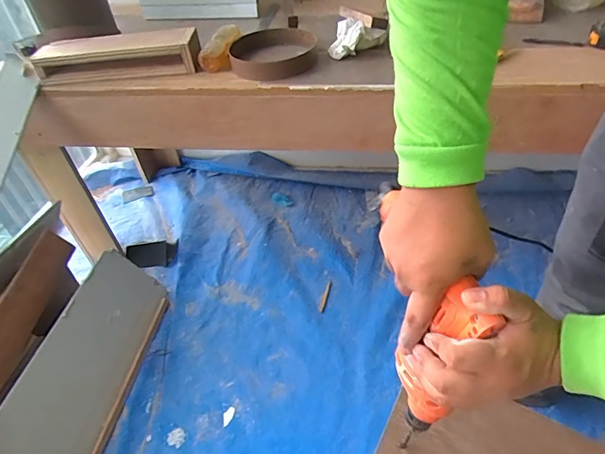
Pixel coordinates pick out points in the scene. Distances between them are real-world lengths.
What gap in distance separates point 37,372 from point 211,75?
0.795 m

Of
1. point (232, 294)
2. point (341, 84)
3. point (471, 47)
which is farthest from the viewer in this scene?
point (232, 294)

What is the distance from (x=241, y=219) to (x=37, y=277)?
0.666m

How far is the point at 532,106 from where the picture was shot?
2.632 ft

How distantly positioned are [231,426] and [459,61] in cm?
93.4

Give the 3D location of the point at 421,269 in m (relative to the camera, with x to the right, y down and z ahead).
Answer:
(0.102, 0.037, 0.365)

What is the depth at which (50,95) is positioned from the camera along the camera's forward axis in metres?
0.962

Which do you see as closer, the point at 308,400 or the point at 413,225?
the point at 413,225

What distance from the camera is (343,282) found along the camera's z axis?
4.138 ft

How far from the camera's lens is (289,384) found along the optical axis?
1.050 metres

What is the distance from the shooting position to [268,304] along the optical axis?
123.1 centimetres

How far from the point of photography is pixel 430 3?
0.317 m

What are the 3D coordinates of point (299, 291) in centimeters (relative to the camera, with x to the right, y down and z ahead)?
(-0.8, 19.0, 125.3)

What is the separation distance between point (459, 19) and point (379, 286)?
38.64 inches

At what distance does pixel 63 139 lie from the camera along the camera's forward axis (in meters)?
1.048

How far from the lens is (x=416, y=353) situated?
395 mm

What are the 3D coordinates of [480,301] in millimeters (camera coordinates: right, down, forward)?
(147, 61, 351)

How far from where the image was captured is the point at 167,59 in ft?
3.002

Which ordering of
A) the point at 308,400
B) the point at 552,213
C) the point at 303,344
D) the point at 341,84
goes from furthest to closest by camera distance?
the point at 552,213
the point at 303,344
the point at 308,400
the point at 341,84

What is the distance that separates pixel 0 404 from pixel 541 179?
67.60 inches

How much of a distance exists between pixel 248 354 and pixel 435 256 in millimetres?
861

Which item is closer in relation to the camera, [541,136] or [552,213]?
[541,136]

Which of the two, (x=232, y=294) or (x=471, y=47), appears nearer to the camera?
(x=471, y=47)
